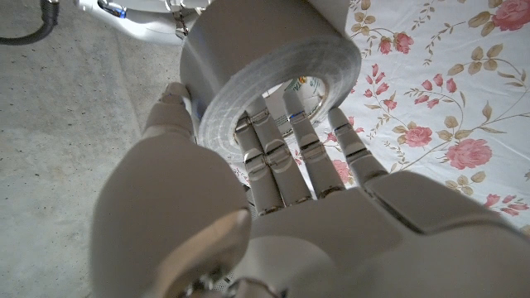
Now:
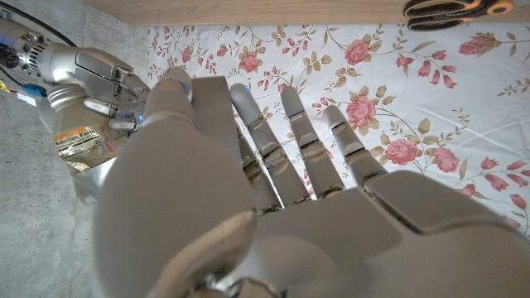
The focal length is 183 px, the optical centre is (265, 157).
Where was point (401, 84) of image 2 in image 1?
out of view
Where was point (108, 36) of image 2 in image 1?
out of view
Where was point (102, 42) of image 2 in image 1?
out of view
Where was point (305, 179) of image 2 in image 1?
[374, 77]
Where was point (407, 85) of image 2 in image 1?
out of view
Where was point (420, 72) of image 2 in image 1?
out of view
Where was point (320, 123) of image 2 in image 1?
[398, 0]
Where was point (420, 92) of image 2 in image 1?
out of view
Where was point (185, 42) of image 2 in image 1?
out of view
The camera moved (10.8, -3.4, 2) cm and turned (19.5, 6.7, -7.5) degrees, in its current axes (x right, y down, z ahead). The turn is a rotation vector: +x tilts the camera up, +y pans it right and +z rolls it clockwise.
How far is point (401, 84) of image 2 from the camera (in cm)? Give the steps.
Same point in image 1: out of view, so can't triangulate
Depth by eye ~ 35.6 cm
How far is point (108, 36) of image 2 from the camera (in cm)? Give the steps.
Same point in image 1: out of view, so can't triangulate
Depth by eye ~ 74.6 cm
